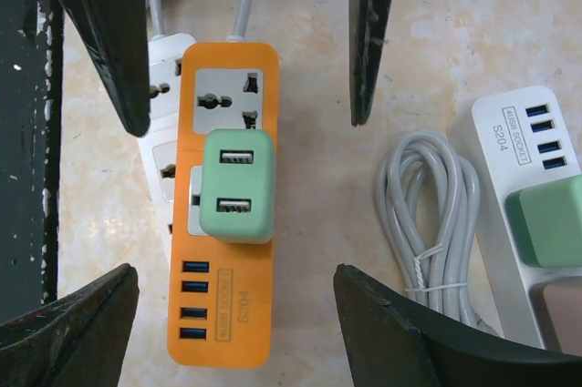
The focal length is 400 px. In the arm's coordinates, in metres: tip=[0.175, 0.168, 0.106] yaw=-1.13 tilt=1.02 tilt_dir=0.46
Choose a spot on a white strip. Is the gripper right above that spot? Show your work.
White strip: at (518, 155)
Going straight down, the gripper lands at: (241, 276)
Gap right in the picture ≈ 0.152 m
Gap up in the picture ≈ 0.067 m
Picture right, in the arm's axes = (cos(yaw), sin(yaw)) = (cos(-1.13), sin(-1.13)) = (0.427, -0.904)
Picture up, in the arm's axes = (-sin(yaw), cos(yaw)) = (0.904, 0.427)
Move = gap right × picture right + gap up × picture up = 0.152 × (0.427, -0.904) + 0.067 × (0.904, 0.427) = (0.125, -0.109) m
New position = tip + move = (0.175, 0.168) + (0.125, -0.109) = (0.300, 0.059) m
Distance to move = √(0.125² + (-0.109)²) = 0.166 m
Lined up (within 0.02 m)? 0.166 ≥ 0.02, so no
